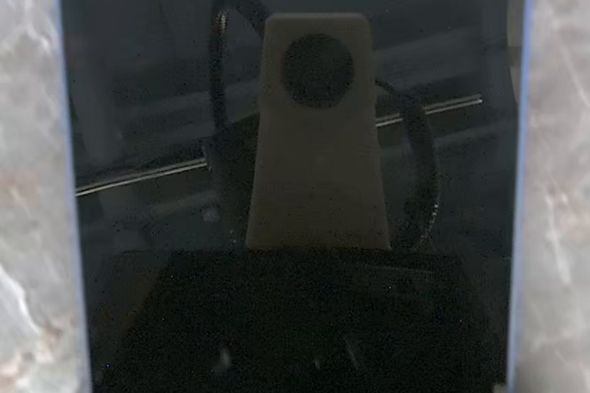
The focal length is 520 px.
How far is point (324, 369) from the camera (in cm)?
9.1
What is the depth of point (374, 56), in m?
0.086
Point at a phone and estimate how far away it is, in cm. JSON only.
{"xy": [297, 114], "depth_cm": 8.7}
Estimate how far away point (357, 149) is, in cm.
8.8
